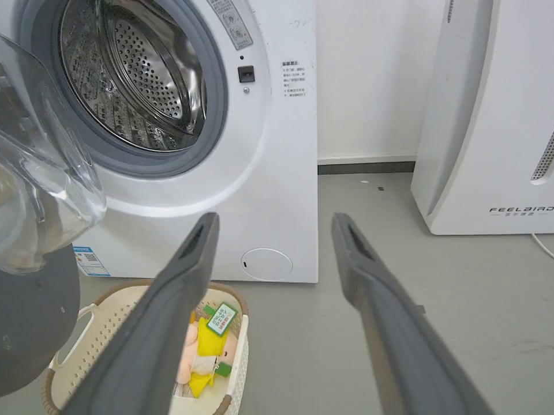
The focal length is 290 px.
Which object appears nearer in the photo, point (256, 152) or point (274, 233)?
point (256, 152)

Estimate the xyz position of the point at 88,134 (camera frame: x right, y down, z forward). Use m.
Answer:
(-0.356, -0.140, 0.519)

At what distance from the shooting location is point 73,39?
51.3 cm

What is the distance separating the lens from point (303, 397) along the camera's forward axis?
49.9cm

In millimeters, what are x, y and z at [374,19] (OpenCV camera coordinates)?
(257, -499, 740)

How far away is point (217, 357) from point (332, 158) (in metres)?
0.740

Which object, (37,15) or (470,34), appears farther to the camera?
(470,34)

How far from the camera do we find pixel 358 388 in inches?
19.81

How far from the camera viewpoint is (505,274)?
0.653m

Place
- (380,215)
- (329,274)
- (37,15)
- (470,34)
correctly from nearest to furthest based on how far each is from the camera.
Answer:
(37,15) < (470,34) < (329,274) < (380,215)

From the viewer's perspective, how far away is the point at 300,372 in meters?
0.534

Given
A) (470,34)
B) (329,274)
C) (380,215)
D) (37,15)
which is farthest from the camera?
(380,215)

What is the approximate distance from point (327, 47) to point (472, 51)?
0.392 m

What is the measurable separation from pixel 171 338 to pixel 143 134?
800 mm

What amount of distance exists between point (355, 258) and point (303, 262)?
531 mm

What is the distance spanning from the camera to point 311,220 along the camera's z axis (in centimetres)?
53.1

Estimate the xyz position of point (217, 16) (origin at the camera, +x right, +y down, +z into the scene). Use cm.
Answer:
(-7.7, -24.9, 35.9)

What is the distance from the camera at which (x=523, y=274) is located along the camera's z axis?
647 mm

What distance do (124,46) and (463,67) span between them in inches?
30.01

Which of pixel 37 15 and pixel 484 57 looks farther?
pixel 484 57

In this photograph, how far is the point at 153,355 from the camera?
61 millimetres

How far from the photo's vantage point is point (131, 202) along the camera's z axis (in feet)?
1.869

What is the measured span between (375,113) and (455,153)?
322mm
